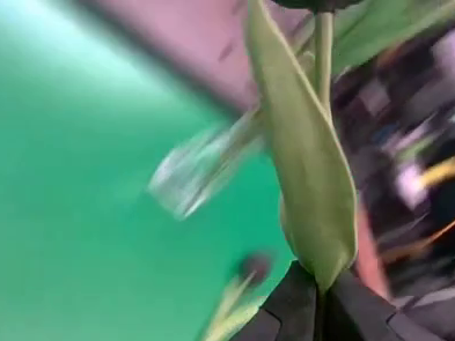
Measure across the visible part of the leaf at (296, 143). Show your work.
Physical span ≈ 1.7 cm
Edges: (269, 149), (335, 135)
Span in pixels = sqrt((335 - 269)^2 + (149 - 135)^2) = 67 px
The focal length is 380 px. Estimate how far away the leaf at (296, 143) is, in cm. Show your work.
Depth = focal length * physical span / span in pixels = 380 * 1.7 / 67 = 9.6 cm
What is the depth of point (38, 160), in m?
0.274
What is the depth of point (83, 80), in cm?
34.0
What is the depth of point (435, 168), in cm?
236.6
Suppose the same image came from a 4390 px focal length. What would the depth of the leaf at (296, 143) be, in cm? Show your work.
Depth = focal length * physical span / span in pixels = 4390 * 1.7 / 67 = 111.4 cm
